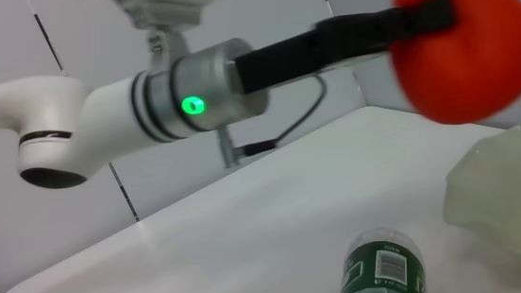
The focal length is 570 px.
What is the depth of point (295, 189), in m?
0.729
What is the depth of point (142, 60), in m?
0.821
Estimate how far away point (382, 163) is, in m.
0.705
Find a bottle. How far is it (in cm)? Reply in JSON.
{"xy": [385, 284], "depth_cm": 36.8}
